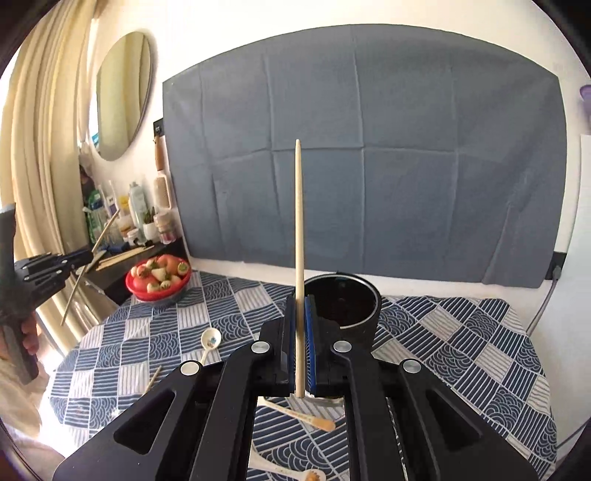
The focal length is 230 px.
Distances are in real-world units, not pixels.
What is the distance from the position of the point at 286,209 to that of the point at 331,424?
0.455m

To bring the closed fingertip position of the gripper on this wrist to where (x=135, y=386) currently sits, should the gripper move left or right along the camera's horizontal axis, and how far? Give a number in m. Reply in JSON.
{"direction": "left", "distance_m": 0.284}

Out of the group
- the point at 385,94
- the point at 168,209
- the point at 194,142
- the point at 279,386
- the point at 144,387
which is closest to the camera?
the point at 279,386

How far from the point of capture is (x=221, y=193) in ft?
1.940

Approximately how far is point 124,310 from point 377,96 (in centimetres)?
79.0

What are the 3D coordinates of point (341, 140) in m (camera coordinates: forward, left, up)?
(0.433, -0.098, 0.221)

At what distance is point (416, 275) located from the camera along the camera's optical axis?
499 millimetres

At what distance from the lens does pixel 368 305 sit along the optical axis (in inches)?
10.46

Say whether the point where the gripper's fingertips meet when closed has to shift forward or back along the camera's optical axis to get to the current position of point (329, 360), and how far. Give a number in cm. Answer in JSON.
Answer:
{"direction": "back", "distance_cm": 5.3}

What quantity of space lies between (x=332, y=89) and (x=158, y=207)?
66.1 cm

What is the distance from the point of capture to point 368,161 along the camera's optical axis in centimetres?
43.1

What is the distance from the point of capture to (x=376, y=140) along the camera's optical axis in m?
0.408

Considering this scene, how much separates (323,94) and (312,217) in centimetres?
28.3

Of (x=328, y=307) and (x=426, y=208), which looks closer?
(x=328, y=307)

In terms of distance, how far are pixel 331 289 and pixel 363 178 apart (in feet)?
0.891

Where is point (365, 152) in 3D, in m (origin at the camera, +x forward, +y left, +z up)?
(0.425, -0.148, 0.194)

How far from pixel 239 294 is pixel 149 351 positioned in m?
0.253

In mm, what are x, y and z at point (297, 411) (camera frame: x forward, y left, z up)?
(260, -5, -232)

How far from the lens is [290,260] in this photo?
1.993 feet

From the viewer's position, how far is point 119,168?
2.336 ft

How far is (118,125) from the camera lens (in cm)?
59.0

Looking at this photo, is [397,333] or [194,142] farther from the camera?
[194,142]

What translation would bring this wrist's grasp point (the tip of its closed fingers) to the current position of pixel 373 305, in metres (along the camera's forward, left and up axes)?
(0.117, -0.091, -0.032)

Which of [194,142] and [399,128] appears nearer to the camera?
[399,128]

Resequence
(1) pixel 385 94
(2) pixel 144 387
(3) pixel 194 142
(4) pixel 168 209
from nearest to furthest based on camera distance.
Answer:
1. (2) pixel 144 387
2. (1) pixel 385 94
3. (3) pixel 194 142
4. (4) pixel 168 209

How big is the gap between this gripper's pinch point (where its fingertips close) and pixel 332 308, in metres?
0.186

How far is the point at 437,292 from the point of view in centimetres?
45.3
